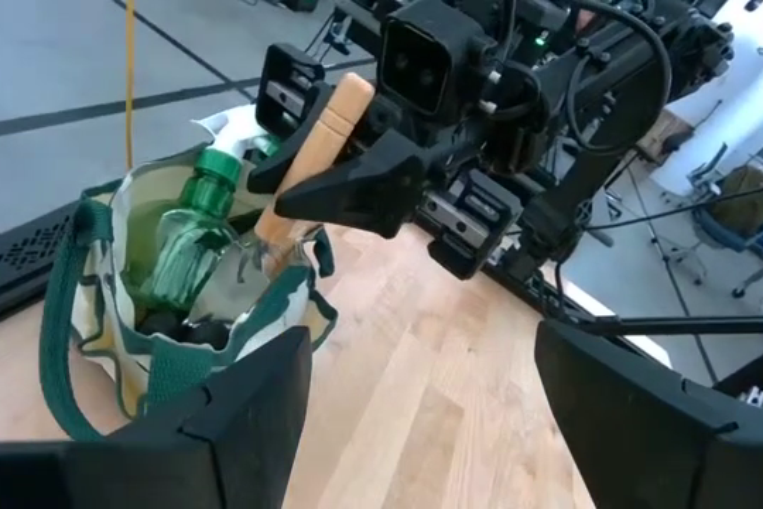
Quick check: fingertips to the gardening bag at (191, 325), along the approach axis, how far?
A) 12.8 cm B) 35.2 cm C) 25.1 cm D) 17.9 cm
A

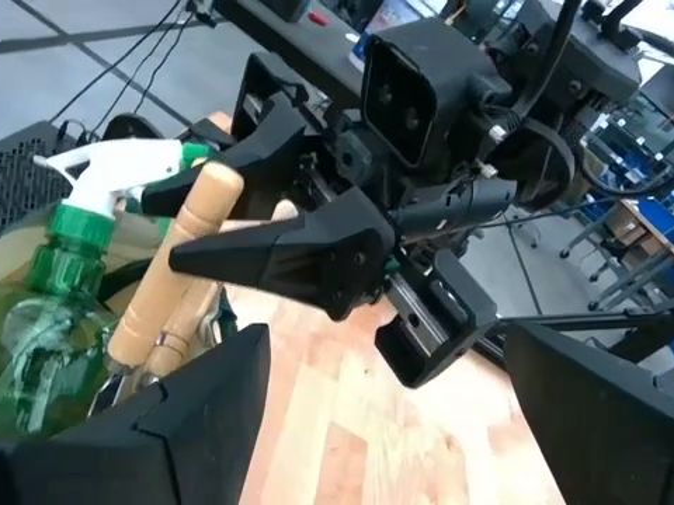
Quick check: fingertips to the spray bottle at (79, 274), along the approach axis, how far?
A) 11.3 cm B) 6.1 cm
A

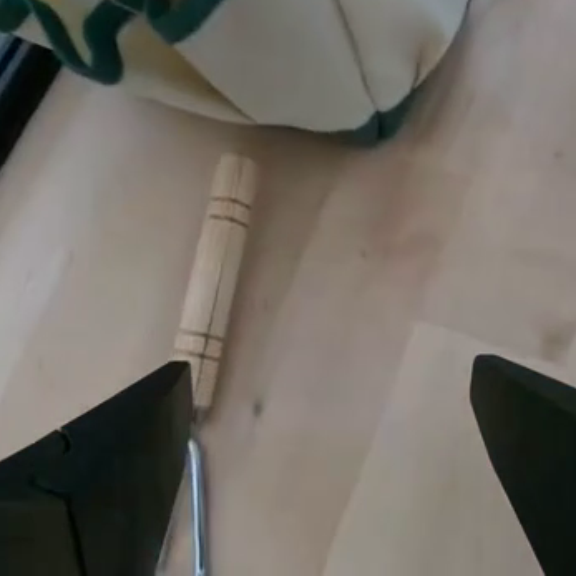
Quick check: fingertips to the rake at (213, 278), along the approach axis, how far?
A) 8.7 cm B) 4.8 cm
A

